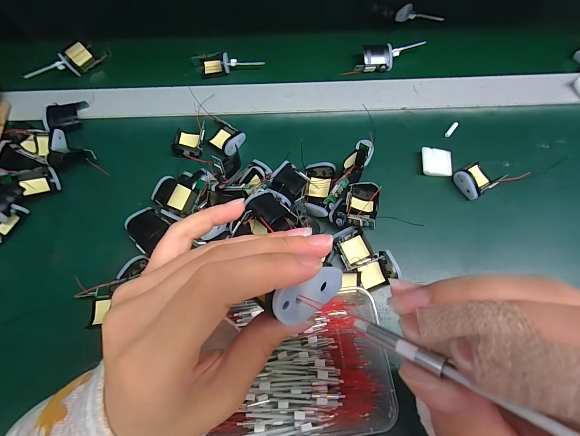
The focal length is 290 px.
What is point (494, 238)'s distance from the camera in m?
0.340

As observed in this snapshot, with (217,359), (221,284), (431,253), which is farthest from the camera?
(431,253)

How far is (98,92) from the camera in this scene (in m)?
0.405

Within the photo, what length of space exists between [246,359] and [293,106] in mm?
346

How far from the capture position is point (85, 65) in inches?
17.18

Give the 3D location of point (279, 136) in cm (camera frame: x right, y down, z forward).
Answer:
(-1.4, -10.9, 38.7)

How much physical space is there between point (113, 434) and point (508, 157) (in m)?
0.455

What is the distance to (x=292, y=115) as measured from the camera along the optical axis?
393 millimetres

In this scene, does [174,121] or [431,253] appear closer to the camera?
[431,253]

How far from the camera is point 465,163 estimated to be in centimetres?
35.8

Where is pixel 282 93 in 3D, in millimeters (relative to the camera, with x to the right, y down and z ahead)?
(-10, -172, 403)

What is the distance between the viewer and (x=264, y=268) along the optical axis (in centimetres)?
9.9

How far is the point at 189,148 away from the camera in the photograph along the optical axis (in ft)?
1.211

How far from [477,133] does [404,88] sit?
11.1 centimetres

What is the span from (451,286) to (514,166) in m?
0.358

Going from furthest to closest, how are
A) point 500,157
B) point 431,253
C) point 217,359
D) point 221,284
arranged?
point 500,157 > point 431,253 > point 217,359 > point 221,284

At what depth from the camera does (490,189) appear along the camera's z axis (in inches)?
13.44

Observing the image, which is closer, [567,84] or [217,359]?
[217,359]

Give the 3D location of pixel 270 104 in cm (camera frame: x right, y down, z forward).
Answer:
(-2.6, -15.4, 39.8)

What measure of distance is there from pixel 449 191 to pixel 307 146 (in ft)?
0.602

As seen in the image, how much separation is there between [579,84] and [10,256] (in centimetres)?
74.2

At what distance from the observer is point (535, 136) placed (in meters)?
0.375

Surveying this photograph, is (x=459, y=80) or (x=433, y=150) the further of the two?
(x=459, y=80)
